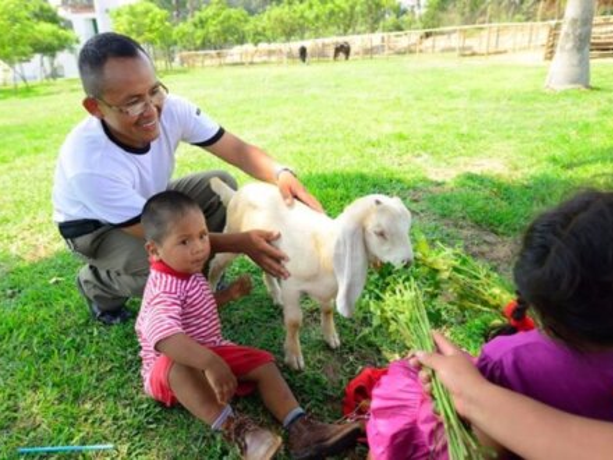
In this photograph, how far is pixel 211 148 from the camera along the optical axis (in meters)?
3.48

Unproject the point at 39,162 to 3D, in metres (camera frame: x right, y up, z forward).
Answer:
(-4.56, 1.15, 8.12)

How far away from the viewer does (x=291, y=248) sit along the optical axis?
2587 mm

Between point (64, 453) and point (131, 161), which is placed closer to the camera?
point (64, 453)

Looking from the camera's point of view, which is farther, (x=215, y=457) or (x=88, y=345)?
(x=88, y=345)

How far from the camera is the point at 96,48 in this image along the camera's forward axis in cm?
241

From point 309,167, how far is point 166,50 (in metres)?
38.5

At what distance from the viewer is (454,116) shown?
30.9 feet

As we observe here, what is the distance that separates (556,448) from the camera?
4.12 ft

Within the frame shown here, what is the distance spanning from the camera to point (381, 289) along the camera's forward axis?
228 centimetres

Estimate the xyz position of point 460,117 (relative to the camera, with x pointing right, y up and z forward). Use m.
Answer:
(2.83, 2.07, 9.21)

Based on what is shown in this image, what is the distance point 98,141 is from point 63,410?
147cm

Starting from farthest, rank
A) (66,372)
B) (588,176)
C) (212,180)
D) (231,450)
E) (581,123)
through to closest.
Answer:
(581,123) → (588,176) → (212,180) → (66,372) → (231,450)

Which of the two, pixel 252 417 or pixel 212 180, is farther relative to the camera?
pixel 212 180

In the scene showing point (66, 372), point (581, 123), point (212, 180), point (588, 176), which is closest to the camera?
point (66, 372)

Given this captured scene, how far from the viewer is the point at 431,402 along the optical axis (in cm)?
168

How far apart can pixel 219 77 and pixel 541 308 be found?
27700 millimetres

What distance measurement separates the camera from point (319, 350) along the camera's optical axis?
292 centimetres

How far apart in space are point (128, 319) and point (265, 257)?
1281 mm

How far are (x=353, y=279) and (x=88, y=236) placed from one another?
1.73 meters

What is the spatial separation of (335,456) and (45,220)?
440 cm

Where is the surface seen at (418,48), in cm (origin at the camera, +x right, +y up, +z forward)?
(786, 1283, 3502)

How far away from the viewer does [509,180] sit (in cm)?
544
